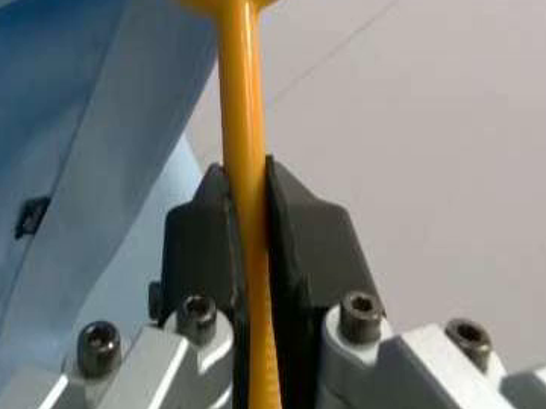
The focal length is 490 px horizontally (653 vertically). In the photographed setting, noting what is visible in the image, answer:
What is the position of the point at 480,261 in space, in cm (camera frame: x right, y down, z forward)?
(24.0, 5.0, 61.8)

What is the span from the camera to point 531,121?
63.9 centimetres

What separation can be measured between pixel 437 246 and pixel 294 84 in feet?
0.76

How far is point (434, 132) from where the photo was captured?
2.114 ft

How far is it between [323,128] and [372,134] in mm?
60

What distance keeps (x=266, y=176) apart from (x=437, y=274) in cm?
53.3

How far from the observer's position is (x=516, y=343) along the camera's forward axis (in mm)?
602

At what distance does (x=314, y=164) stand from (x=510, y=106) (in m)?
0.24

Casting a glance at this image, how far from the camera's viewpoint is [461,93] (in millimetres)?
649

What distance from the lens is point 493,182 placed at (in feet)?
2.07

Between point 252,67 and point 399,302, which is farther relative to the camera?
point 399,302

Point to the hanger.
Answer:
[240, 62]

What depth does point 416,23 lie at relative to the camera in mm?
665

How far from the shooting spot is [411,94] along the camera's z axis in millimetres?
653

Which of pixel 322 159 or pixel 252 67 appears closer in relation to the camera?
pixel 252 67

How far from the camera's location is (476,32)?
2.161ft

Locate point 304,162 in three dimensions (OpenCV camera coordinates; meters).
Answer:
(0.038, -0.041, 0.650)
